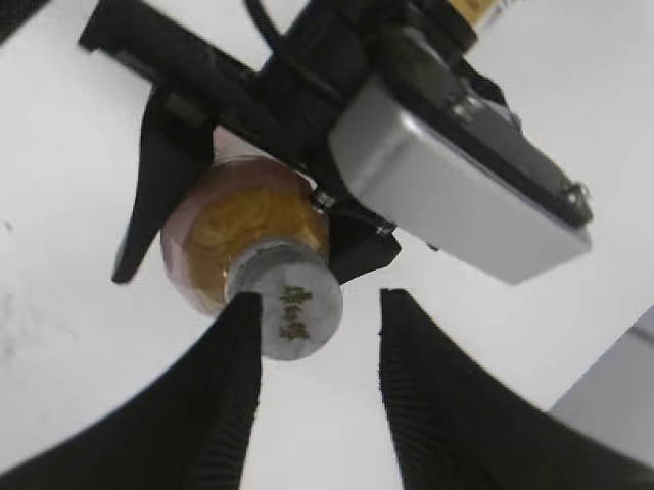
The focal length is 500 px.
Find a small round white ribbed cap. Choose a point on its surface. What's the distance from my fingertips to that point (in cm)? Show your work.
Where the fingertips would meet: at (324, 331), depth ≈ 12.1 cm
Small round white ribbed cap: at (300, 293), depth ≈ 13.8 cm
Ahead = object depth − fingertip depth = 13.8 − 12.1 = 1.7 cm
Right of the fingertips ≈ -0.7 cm
Down from the fingertips ≈ -0.7 cm
Distance = √(ahead² + right² + down²) = √(1.7² + (-0.7)² + (-0.7)²) = 2.0 cm
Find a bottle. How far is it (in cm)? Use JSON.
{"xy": [246, 232], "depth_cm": 16.9}
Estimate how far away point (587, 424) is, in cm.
52.8
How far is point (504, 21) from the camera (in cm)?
36.4
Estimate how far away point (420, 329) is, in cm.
9.7
